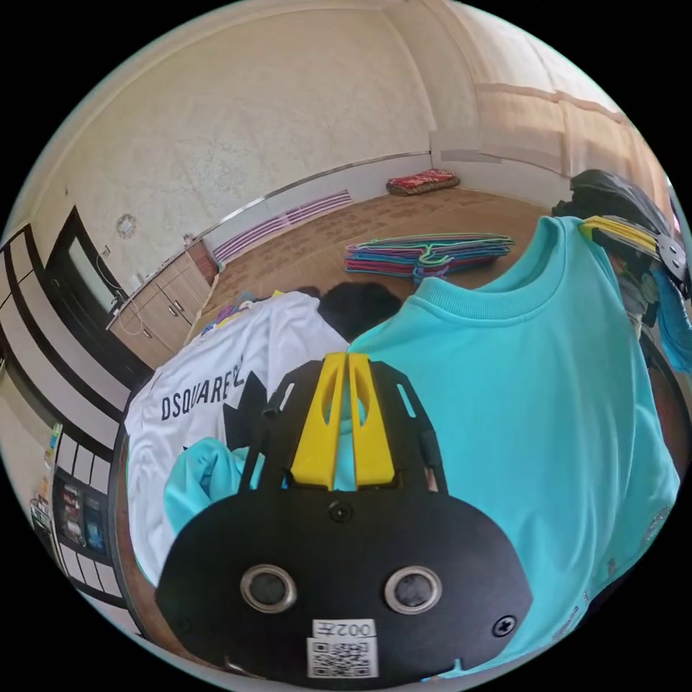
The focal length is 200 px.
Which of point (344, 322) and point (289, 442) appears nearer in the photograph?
point (289, 442)

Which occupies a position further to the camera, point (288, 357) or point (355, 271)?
point (355, 271)

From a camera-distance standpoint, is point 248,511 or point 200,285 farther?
point 200,285

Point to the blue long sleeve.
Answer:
[526, 404]

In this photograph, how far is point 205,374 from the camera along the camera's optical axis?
477 mm

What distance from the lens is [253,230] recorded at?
1.767 m

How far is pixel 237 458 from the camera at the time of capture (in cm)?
24.8

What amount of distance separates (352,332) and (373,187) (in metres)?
2.236

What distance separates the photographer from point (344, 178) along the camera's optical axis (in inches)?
66.59

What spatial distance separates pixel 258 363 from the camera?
1.303ft

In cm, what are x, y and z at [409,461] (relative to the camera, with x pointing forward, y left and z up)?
(6.3, -2.1, -3.8)

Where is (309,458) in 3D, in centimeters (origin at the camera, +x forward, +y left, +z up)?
(6.5, 1.4, -3.7)

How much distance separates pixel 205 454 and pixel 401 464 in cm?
30.7

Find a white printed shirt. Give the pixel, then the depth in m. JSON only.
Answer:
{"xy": [209, 390], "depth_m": 0.447}

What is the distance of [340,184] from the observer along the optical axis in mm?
1729

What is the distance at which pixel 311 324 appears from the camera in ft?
1.459

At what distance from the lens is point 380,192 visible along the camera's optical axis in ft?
6.077

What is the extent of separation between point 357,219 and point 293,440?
167.3 cm

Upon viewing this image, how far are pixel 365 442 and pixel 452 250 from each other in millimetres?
619
